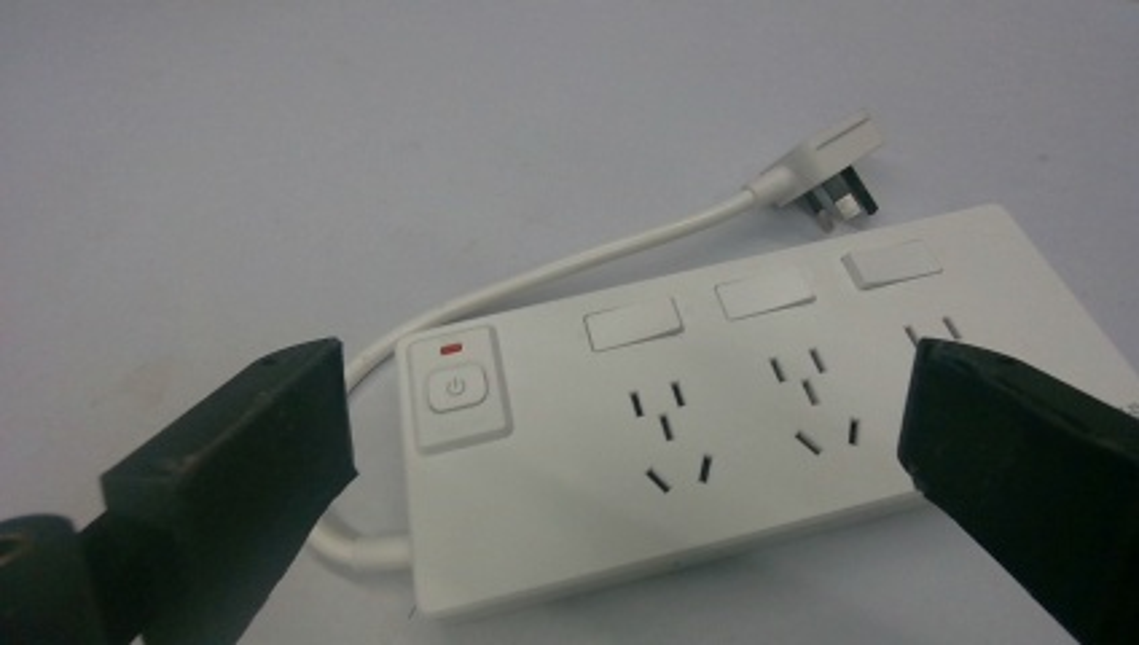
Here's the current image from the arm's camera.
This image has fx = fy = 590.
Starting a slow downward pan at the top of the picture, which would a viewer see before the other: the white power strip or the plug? the plug
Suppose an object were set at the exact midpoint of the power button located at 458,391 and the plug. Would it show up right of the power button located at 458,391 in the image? yes
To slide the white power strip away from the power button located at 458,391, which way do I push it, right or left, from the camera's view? right
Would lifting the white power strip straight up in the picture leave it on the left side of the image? no
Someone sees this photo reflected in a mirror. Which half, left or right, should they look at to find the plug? left
